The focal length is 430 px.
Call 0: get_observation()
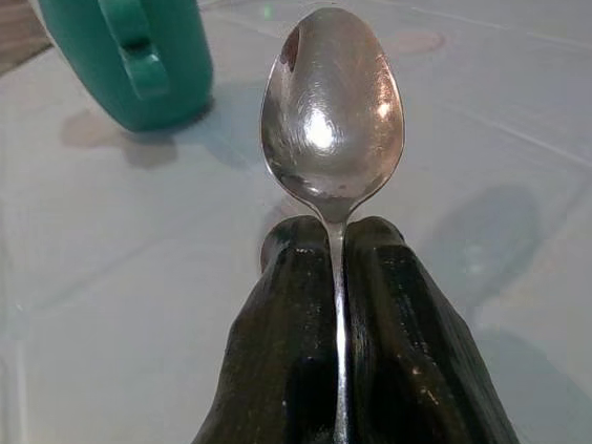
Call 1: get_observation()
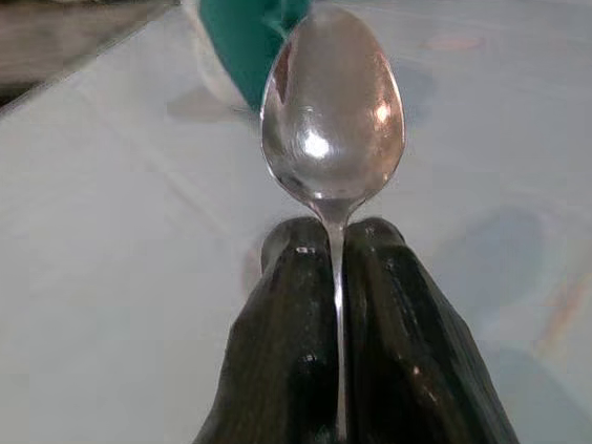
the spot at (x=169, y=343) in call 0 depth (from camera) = 0.13 m
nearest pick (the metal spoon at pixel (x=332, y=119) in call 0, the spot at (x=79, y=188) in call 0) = The metal spoon at pixel (x=332, y=119) in call 0
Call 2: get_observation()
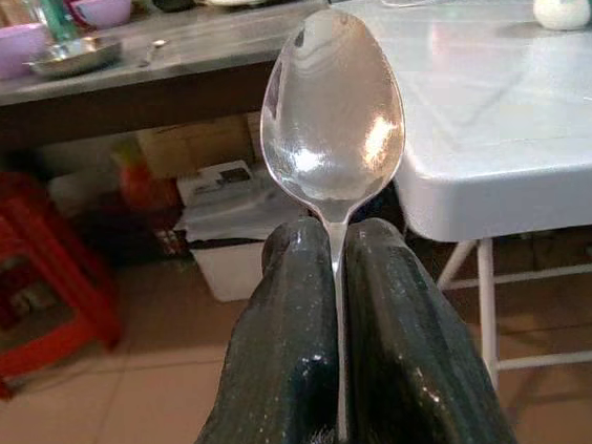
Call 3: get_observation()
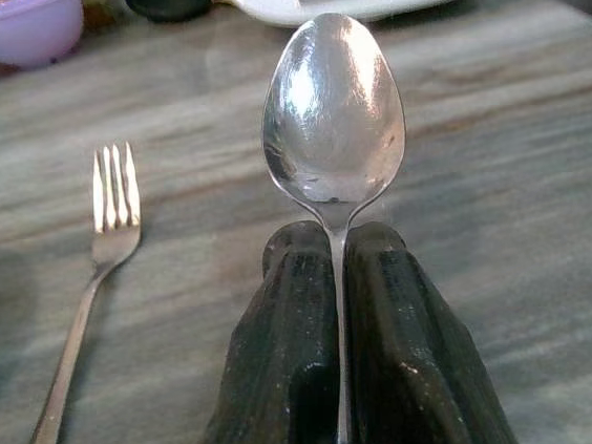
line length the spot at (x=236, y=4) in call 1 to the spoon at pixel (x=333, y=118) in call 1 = 0.15 m
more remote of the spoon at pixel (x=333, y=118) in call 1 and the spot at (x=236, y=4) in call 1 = The spot at (x=236, y=4) in call 1
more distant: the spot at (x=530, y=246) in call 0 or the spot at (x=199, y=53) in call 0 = The spot at (x=199, y=53) in call 0
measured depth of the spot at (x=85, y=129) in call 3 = 0.28 m
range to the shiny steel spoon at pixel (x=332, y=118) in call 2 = 0.12 m
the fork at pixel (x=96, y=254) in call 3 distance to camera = 0.17 m
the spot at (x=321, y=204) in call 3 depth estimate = 0.12 m
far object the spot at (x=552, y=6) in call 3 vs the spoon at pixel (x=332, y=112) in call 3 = The spot at (x=552, y=6) in call 3
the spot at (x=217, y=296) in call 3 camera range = 0.14 m
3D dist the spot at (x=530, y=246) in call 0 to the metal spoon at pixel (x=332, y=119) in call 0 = 0.08 m
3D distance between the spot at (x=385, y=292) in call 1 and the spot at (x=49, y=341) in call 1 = 0.12 m
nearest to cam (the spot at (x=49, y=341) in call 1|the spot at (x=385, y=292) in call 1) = The spot at (x=385, y=292) in call 1
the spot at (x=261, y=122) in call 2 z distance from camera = 0.12 m
